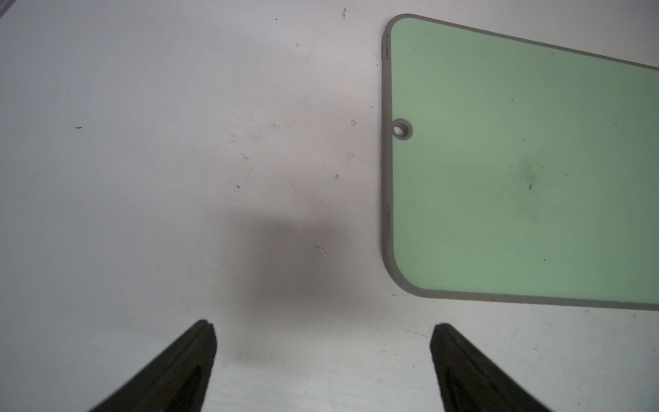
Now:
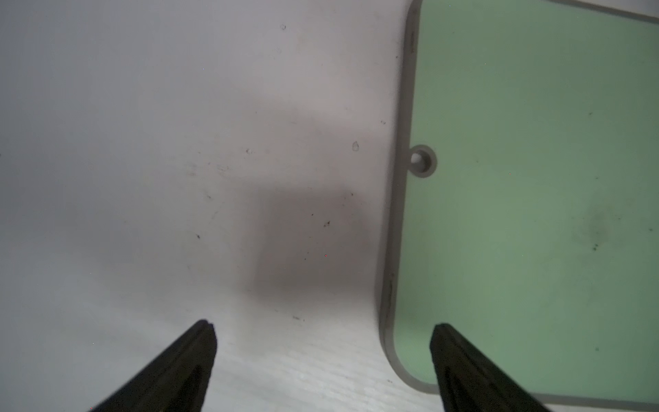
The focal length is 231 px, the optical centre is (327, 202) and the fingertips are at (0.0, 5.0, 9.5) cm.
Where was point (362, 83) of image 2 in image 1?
[354, 81]
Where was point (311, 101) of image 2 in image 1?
[319, 93]
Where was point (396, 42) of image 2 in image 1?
[376, 55]
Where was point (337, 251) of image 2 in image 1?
[346, 196]
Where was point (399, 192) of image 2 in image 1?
[388, 153]
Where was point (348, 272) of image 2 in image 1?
[355, 210]
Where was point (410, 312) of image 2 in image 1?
[404, 234]
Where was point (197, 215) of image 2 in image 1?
[236, 170]
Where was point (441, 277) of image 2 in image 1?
[425, 209]
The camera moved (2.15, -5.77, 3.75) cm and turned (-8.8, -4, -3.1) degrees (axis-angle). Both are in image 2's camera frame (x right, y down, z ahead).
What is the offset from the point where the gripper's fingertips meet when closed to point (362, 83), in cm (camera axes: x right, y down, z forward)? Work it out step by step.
In image 1: (354, 81)
Lens distortion: small, but non-square pixels can throw off triangulation
Depth ≈ 14.5 cm
Right of the camera ≈ 2.2 cm
Down from the camera ≈ -7.0 cm
Offset = (right, down, depth) − fingertips = (2.2, -7.0, 14.5) − (0.0, 5.0, 9.5) = (2.2, -12.0, 5.0) cm
Between the fingers? no
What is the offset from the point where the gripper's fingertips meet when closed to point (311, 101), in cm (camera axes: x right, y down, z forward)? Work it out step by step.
In image 1: (319, 93)
Lens distortion: small
Without the rotation = (319, 93) rotated by (8.8, 4, 3.1) degrees = (343, 46)
Shift in y = 46 − 101 = -55 px
Pixels from centre = 46 − 202 = -156 px
Depth = (focal length × move down − pixels from centre × move ahead) / shift = (231 × (-5.77) − (-156) × 3.75) / (-55) = (-1332.87 − (-585)) / (-55) = -747.87 / (-55) = 13.6 cm
Right of the camera ≈ -0.9 cm
Down from the camera ≈ -5.5 cm
Offset = (right, down, depth) − fingertips = (-0.9, -5.5, 13.6) − (0.0, 5.0, 9.5) = (-0.9, -10.5, 4.1) cm
Between the fingers? no
